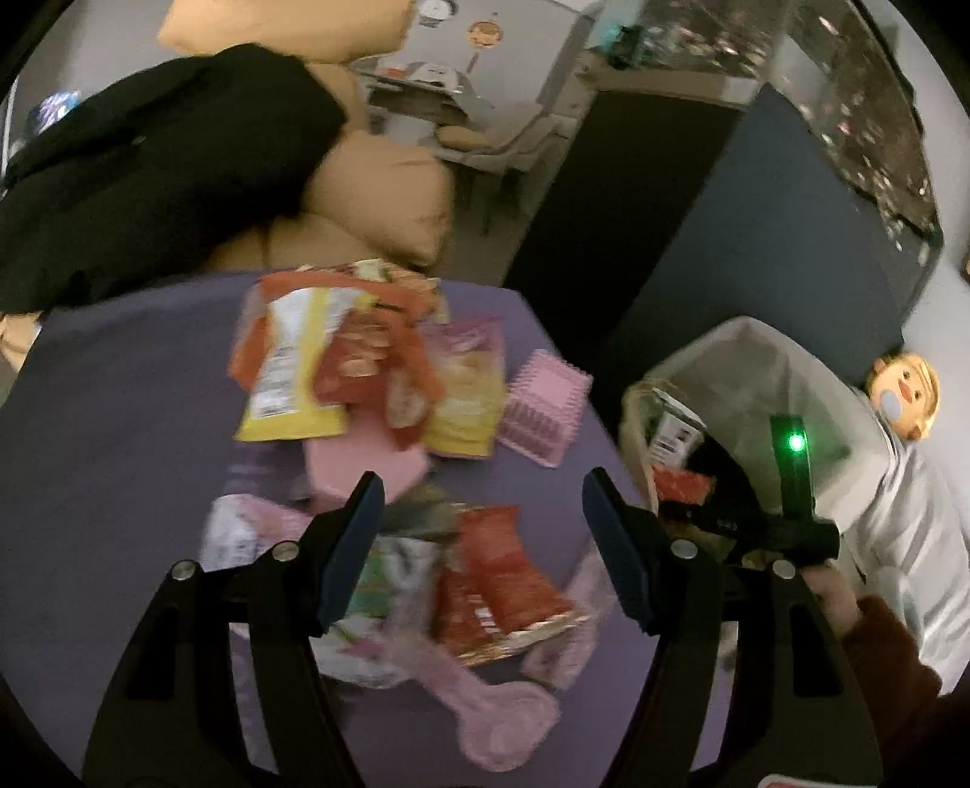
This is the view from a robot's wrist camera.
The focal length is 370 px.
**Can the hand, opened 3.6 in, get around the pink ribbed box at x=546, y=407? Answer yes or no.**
Yes.

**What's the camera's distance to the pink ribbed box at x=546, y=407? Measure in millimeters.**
About 245 mm.

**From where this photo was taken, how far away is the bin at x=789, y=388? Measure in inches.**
About 12.8 in.

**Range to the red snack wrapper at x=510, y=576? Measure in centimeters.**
About 15.9 cm.

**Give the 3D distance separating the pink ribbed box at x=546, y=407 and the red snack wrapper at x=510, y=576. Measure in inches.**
About 4.7 in.

